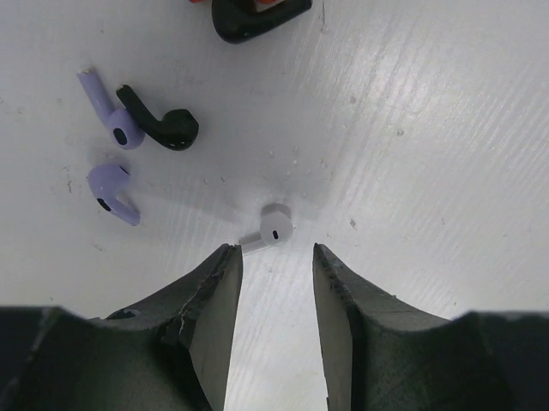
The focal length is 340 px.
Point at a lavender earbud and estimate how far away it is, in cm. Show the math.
Pixel: (107, 179)
Endpoints: (105, 165), (118, 217)
Size in pixels = sqrt((118 - 105)^2 + (217 - 165)^2) = 54 px
Real size: about 2.4 cm
Depth = focal length * real size / size in pixels = 340 * 2.4 / 54 = 15.1 cm
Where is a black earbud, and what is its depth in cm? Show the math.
Pixel: (176, 132)
Endpoints: (126, 108), (195, 136)
Size in pixels = sqrt((195 - 126)^2 + (136 - 108)^2) = 74 px
Real size: about 2.7 cm
Depth = focal length * real size / size in pixels = 340 * 2.7 / 74 = 12.4 cm
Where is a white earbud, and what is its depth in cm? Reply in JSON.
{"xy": [277, 227], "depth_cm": 16.0}
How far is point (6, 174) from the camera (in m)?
0.15
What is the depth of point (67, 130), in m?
0.14
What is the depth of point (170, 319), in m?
0.07
